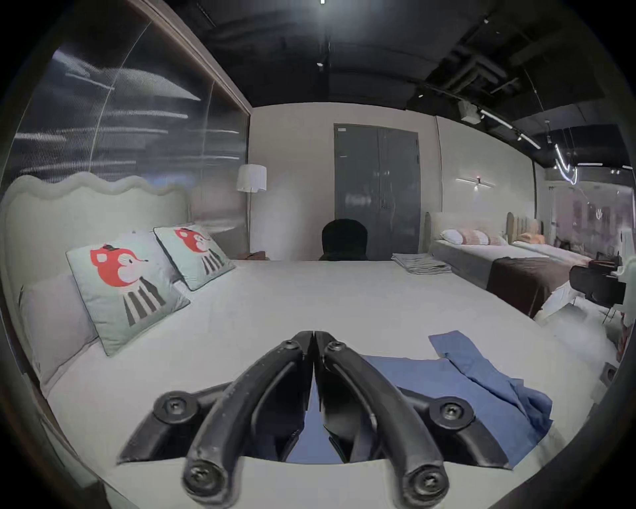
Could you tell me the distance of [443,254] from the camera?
91.31 inches

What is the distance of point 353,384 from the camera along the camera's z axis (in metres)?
0.063

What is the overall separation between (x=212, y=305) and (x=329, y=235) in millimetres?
1481

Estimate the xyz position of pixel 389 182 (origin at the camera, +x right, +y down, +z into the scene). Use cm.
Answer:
(110.9, -112.9, 268.8)

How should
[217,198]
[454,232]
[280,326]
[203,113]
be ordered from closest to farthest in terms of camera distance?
1. [280,326]
2. [203,113]
3. [217,198]
4. [454,232]

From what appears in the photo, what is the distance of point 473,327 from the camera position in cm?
45.1

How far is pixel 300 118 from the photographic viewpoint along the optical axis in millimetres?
2477

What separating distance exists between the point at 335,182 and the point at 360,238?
121.0 centimetres

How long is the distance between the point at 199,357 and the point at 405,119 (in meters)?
3.725

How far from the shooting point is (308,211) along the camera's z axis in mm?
2765

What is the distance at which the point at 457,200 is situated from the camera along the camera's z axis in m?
2.668

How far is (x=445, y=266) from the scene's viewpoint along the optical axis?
1.013m

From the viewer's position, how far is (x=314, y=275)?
3.400ft

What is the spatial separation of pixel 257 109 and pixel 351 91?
154.6 cm

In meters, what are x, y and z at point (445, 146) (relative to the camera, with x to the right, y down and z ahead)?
(2.230, -1.890, 2.482)

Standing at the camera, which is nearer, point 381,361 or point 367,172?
point 381,361

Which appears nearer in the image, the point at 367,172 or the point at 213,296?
the point at 213,296

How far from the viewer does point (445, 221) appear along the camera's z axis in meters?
2.572

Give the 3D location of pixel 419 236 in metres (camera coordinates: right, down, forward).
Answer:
(1.684, -0.300, 2.864)

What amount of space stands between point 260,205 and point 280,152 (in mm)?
874

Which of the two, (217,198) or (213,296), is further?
(217,198)

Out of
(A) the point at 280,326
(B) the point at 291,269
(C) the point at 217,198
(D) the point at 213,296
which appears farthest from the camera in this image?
(C) the point at 217,198

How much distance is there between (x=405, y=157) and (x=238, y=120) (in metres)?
2.649
